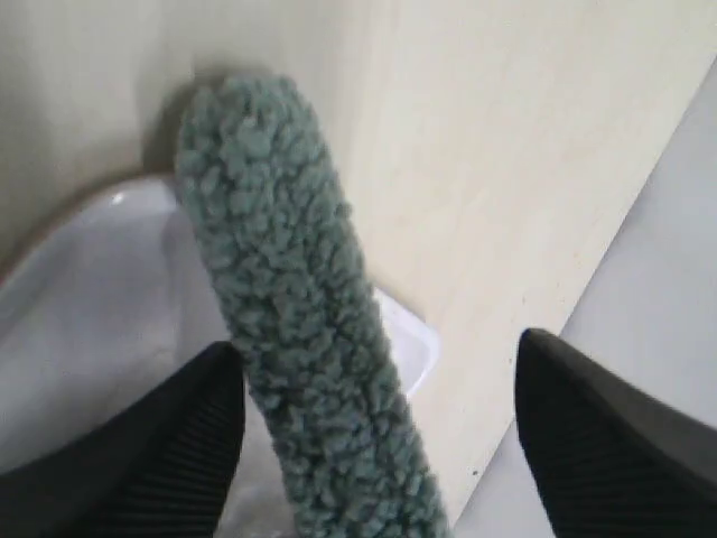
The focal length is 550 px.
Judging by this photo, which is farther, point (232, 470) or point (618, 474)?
point (232, 470)

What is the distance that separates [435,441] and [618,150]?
215 millimetres

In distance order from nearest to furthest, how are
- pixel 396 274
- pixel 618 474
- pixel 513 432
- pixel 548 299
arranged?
pixel 618 474, pixel 396 274, pixel 548 299, pixel 513 432

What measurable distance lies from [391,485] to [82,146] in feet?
0.297

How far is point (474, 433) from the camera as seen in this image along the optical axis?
427 millimetres

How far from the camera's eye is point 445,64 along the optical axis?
0.526 ft

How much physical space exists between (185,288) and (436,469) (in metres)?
0.337

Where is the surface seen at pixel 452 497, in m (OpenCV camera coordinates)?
(0.088, 0.232, 0.517)

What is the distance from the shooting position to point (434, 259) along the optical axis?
22.5 centimetres

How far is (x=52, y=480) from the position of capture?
0.065 metres

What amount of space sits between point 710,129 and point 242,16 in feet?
0.970

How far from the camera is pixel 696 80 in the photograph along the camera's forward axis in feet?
0.974

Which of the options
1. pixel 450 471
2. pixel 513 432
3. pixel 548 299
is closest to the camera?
pixel 548 299

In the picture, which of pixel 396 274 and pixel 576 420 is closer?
pixel 576 420

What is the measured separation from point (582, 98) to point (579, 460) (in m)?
0.176

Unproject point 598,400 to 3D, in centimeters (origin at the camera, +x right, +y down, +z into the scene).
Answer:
(3.7, 2.3, 8.5)

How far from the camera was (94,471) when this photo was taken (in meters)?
0.067

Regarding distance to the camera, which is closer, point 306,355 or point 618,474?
point 618,474

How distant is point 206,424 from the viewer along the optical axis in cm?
9.3

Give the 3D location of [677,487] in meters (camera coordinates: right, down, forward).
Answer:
(0.035, 0.026, 0.060)

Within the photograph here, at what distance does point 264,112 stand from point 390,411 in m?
0.064

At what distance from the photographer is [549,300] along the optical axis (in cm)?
35.8

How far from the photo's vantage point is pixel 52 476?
0.215 ft
